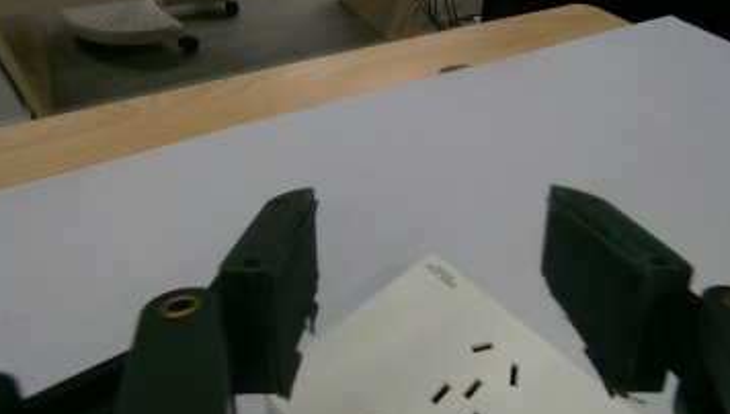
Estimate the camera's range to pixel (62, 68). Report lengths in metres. 1.524 m
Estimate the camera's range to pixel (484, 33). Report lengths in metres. 0.433 m
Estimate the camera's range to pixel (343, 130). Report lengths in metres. 0.284 m
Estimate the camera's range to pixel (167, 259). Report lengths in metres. 0.212 m
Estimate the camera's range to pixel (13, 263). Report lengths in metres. 0.208 m
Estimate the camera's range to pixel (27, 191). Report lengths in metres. 0.240 m
